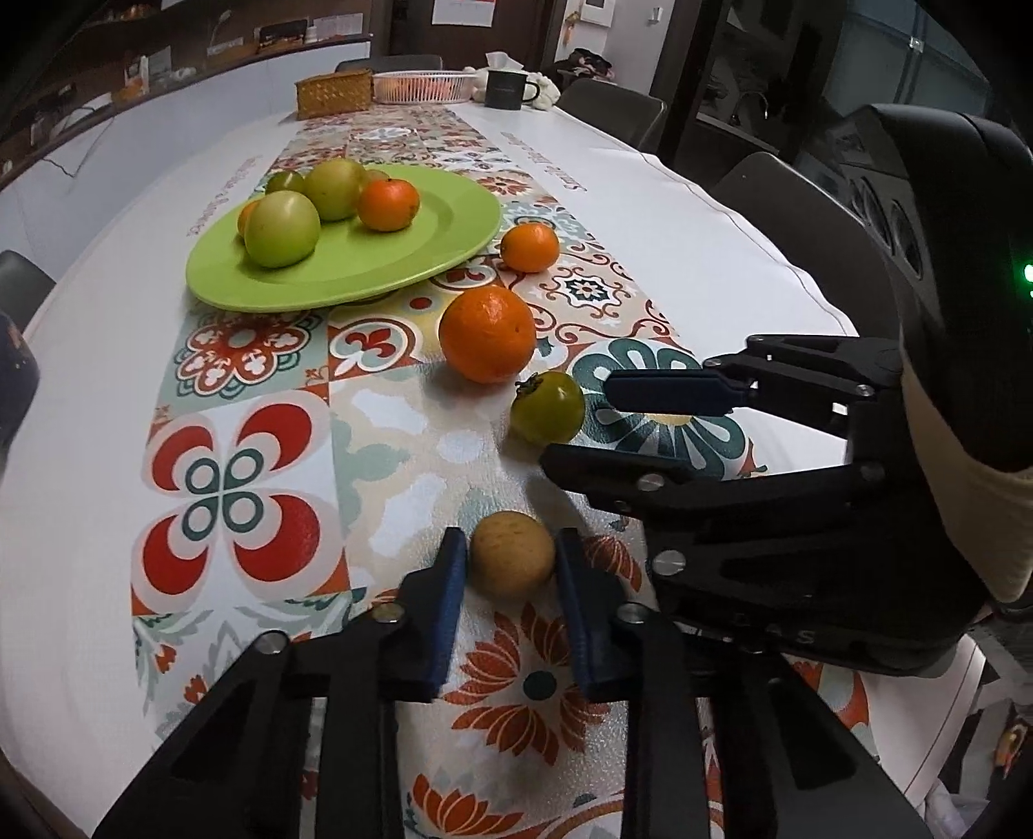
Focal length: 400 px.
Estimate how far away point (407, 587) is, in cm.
9.4
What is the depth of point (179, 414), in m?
0.138
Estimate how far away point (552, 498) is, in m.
0.144
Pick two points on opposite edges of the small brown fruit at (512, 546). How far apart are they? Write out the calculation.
Physical size ≈ 2.8 cm
Edge pixels: (512, 510), (512, 602)
Apparent size = 602 − 510 = 92 px
